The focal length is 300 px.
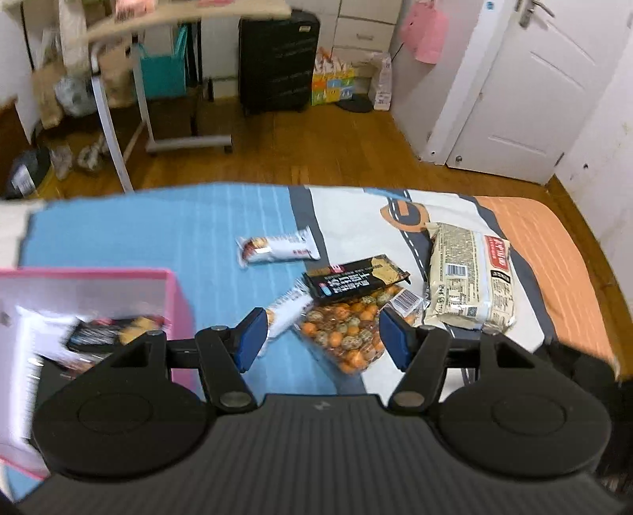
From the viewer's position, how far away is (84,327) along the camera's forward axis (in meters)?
0.251

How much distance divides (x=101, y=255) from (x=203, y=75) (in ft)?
4.464

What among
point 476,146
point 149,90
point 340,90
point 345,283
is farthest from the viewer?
point 340,90

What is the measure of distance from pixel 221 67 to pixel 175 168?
656 mm

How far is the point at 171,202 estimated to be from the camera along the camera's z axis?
41.1cm

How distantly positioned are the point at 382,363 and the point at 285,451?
29.8 centimetres

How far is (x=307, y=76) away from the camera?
1278 mm

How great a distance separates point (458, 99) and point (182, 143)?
119.1cm

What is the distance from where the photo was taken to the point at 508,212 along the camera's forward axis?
52.0 cm

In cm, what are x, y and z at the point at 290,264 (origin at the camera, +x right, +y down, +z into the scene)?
(-3.9, 2.3, 38.4)

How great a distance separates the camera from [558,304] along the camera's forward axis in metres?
0.387

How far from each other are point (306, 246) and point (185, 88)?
49.16 inches

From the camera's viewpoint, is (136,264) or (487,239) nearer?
(136,264)

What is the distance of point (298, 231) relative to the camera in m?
0.416

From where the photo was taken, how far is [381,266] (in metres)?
0.369

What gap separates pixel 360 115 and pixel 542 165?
1.161 m

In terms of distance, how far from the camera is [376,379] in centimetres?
30.6

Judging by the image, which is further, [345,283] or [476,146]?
[476,146]

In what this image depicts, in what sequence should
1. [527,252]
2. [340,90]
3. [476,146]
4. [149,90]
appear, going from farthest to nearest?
[340,90] > [476,146] > [149,90] > [527,252]

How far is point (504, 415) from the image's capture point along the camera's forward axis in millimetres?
48

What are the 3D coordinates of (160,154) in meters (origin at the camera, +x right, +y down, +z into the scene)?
(-0.696, -0.395, 1.107)

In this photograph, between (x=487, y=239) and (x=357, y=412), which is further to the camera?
(x=487, y=239)

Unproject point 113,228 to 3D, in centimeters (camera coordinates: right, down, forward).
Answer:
(-31.0, -2.6, 36.4)
